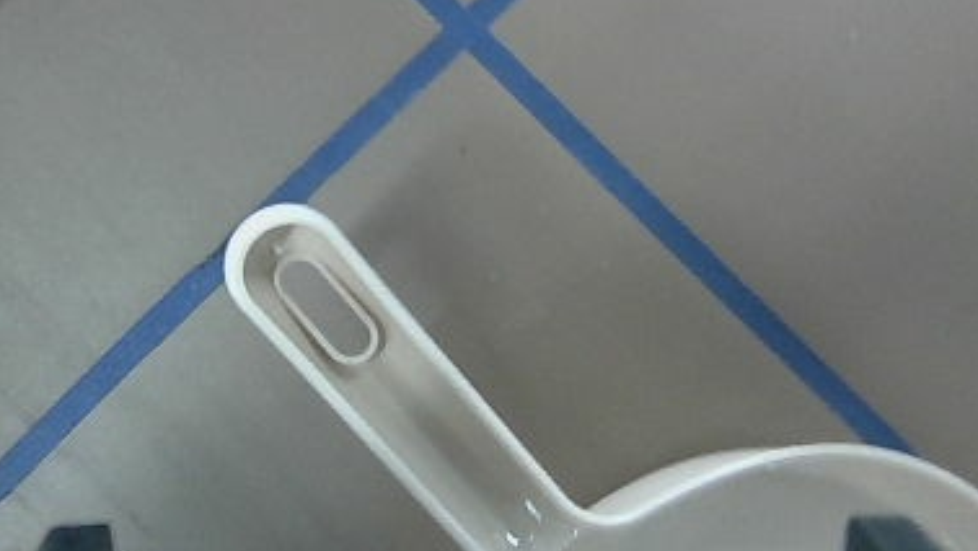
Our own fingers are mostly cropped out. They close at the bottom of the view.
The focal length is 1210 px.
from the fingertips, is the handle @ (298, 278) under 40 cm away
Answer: yes
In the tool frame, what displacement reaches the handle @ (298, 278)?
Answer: 4.6 cm left; 2.2 cm down; 23.1 cm forward
